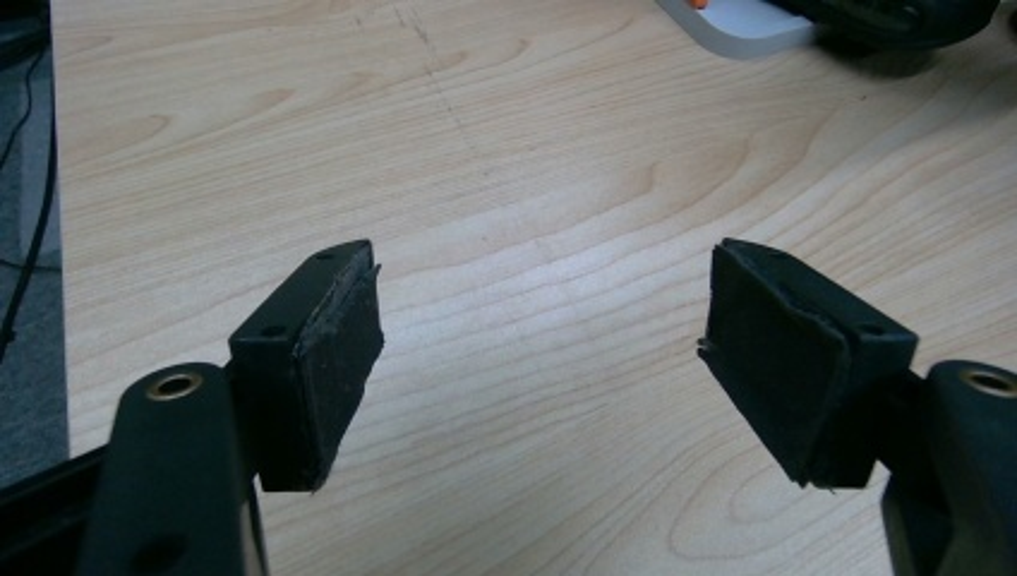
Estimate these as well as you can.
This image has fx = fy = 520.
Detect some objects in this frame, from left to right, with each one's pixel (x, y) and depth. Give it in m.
black cable: [32, 258], 0.875 m
black object: [171, 490], 0.063 m
white plastic tray: [744, 30], 0.266 m
black object: [821, 375], 0.087 m

